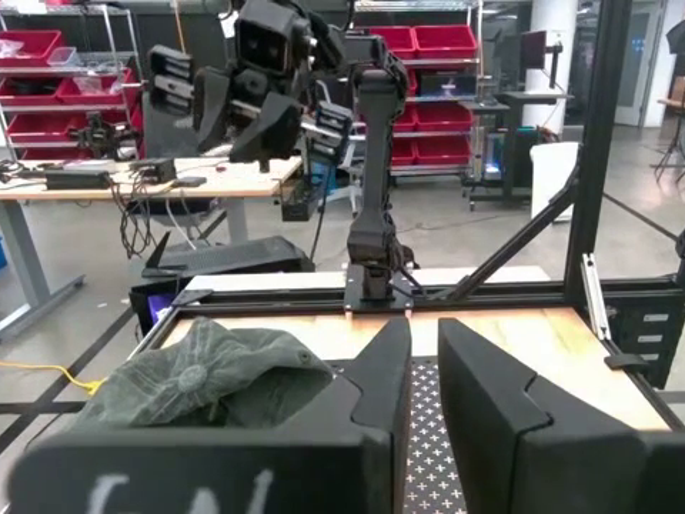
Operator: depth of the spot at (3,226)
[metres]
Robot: 2.620 metres
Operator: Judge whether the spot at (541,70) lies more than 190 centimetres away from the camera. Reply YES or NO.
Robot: YES
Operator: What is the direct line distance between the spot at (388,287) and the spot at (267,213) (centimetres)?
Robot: 286.1 centimetres
